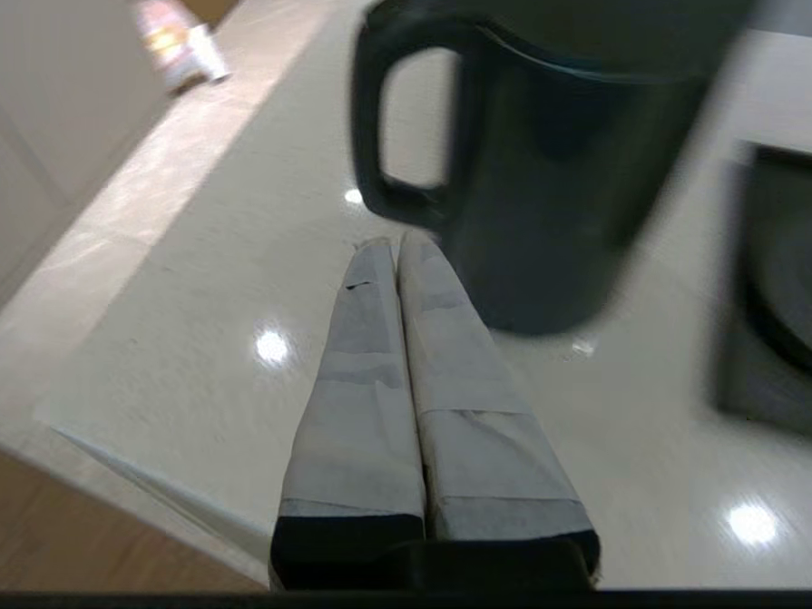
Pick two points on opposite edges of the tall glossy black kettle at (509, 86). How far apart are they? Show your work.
Real size ≈ 16.0 cm
Endpoints: (366, 15), (670, 167)
Apparent size = √((670 - 366)² + (167 - 15)²) = 340 px
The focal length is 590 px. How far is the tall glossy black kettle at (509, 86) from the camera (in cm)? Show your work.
Depth = focal length × real size / apparent size = 590 × 16.0 / 340 = 27.8 cm
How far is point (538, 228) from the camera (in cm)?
31.0
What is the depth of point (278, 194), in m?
0.518
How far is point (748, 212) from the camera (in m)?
0.445
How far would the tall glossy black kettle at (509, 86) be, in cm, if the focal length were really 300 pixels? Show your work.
Depth = focal length × real size / apparent size = 300 × 16.0 / 340 = 14.1 cm
